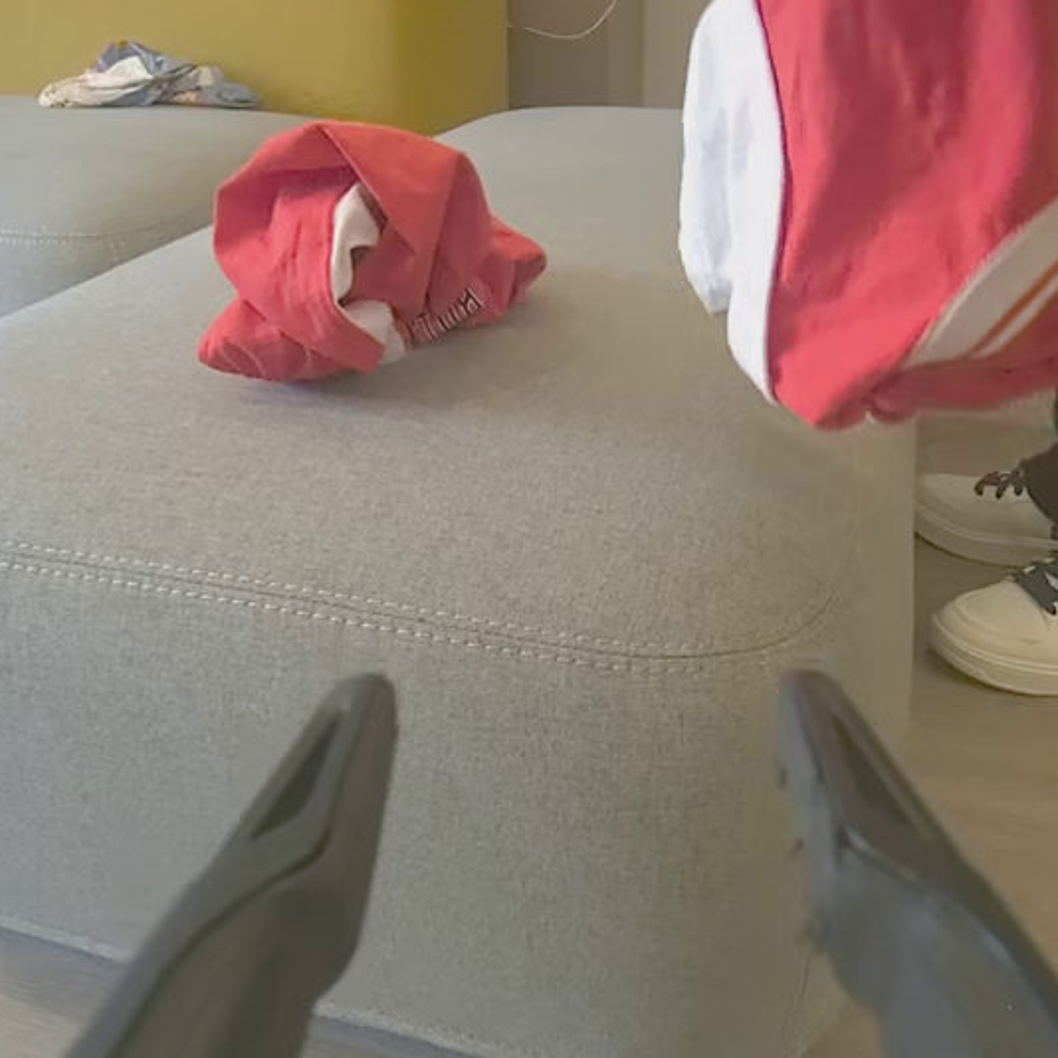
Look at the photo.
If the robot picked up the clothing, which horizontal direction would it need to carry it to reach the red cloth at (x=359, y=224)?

left

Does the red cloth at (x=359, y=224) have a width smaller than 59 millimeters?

no

